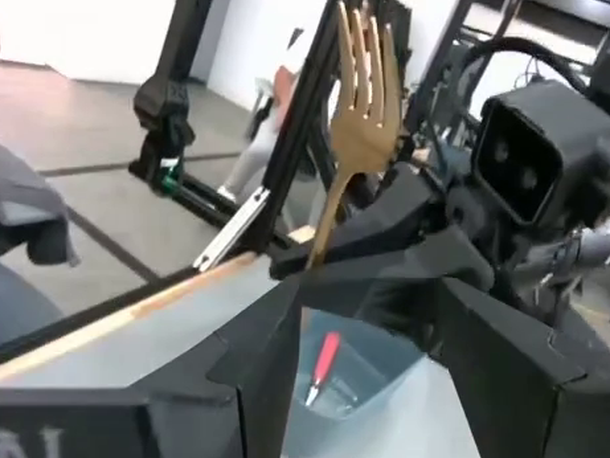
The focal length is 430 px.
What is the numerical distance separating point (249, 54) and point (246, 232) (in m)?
3.482

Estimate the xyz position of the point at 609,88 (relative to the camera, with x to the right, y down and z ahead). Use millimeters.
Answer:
(143, -66, 189)

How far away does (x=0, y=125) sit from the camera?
246.8 centimetres

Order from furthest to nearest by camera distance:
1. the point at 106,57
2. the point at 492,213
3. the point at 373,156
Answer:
the point at 106,57 > the point at 492,213 > the point at 373,156

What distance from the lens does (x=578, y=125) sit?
0.515 ft

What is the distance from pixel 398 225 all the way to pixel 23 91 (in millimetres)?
3508

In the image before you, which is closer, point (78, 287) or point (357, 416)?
point (357, 416)

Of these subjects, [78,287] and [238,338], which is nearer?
[238,338]

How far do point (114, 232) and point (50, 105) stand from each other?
1580 millimetres

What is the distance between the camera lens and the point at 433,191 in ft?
0.662

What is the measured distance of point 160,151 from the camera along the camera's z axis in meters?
0.734

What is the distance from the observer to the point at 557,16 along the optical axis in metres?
2.991

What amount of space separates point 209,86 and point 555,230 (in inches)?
165.20

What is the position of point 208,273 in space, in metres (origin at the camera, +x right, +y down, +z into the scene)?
(-0.131, 0.060, 0.602)

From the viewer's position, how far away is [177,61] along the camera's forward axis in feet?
2.266

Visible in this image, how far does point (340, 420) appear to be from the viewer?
1.158ft

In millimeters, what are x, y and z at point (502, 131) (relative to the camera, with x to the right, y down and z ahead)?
(82, -40, 172)

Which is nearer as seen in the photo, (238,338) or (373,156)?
(238,338)

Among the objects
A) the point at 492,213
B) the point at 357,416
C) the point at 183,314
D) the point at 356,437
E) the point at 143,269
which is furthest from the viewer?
the point at 143,269

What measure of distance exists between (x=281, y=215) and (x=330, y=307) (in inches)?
21.48

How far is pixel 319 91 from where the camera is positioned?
586mm

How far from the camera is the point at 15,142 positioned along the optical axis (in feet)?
7.697

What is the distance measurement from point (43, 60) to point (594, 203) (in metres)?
4.025
